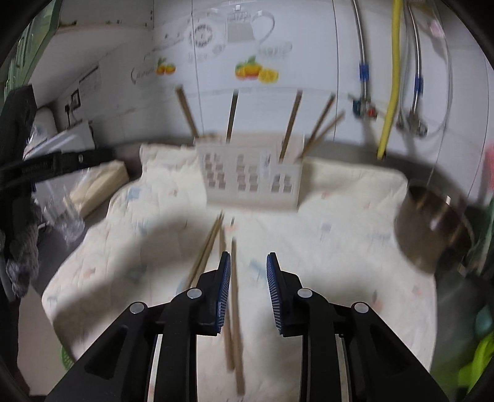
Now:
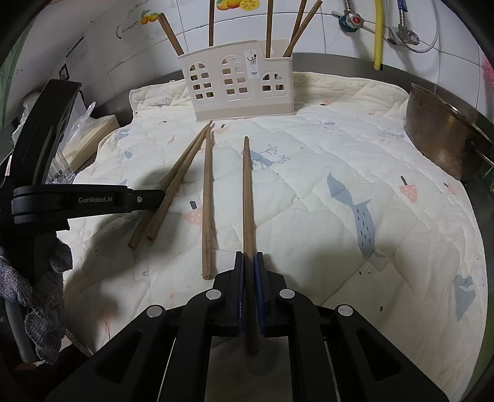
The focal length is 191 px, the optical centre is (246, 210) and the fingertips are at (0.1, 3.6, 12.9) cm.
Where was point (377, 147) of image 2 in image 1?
[362, 258]
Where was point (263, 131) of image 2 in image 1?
[267, 236]
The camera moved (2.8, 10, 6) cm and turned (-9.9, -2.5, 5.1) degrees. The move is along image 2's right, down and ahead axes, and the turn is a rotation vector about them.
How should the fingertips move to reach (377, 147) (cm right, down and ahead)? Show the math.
In image 1: (362, 258)
Lens distortion: too large to triangulate
Depth by eye ≈ 20.3 cm
Right of the camera ≈ 17.8 cm
Down from the camera ≈ -8.6 cm
From the fingertips = (right, down, depth) - fingertips = (17.8, -8.6, 20.3) - (0.1, 3.6, 12.9) = (17.7, -12.2, 7.4) cm
Between the fingers? no
